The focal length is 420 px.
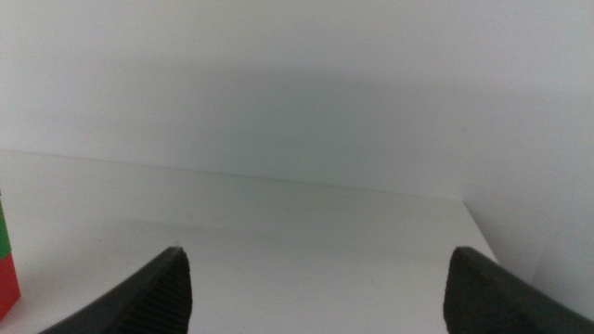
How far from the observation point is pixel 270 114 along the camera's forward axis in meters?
0.635

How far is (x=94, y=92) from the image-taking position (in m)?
0.646

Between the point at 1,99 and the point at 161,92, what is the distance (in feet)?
0.863

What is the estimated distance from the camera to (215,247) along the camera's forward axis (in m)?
0.478

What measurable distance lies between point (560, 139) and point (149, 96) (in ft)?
1.985

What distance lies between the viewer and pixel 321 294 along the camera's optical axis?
0.423 metres

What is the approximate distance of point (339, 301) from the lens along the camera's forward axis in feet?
1.366

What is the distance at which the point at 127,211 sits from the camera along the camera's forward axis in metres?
0.527

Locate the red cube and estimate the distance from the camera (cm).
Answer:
(7, 284), 35.7 cm

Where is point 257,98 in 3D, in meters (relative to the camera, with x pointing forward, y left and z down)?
(0.627, 0.059, -0.101)

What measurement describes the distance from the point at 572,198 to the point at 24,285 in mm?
691

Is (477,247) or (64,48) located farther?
(64,48)

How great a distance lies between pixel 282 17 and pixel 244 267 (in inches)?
13.37

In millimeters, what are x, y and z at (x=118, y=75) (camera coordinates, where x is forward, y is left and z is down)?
(631, 268, -136)

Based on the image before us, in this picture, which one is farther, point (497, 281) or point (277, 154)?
point (277, 154)

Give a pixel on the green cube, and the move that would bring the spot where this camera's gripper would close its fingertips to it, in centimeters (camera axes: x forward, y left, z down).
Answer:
(4, 231), offset (22.1, 24.4, 2.1)

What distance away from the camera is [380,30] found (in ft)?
1.880

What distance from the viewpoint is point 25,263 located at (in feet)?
1.365

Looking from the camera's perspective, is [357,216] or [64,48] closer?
[357,216]
